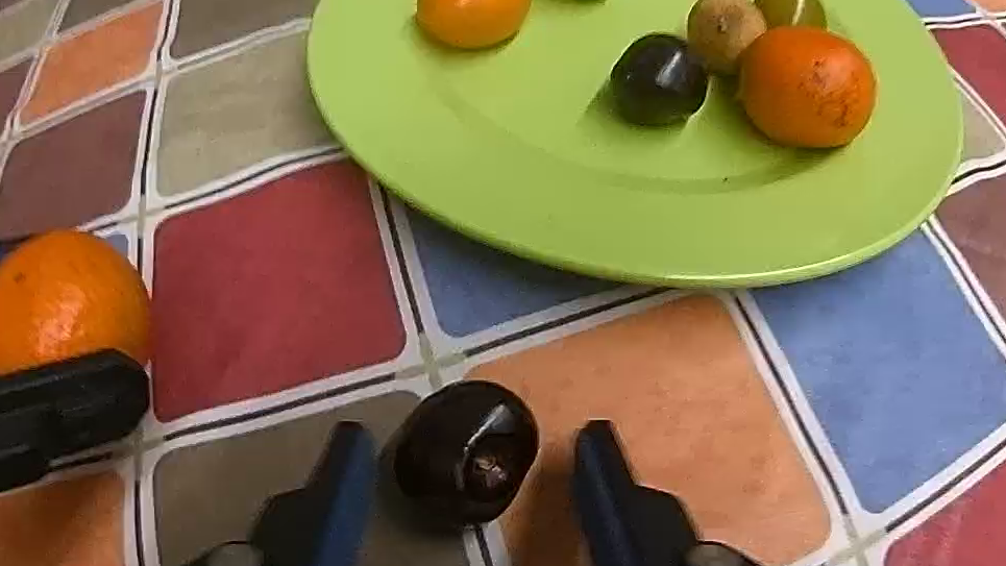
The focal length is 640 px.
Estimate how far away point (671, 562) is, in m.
0.078
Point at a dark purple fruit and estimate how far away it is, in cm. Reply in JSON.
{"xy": [460, 457], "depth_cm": 11.1}
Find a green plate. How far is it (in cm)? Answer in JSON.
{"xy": [512, 146], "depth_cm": 17.1}
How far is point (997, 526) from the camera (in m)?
0.107
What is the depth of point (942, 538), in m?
0.109
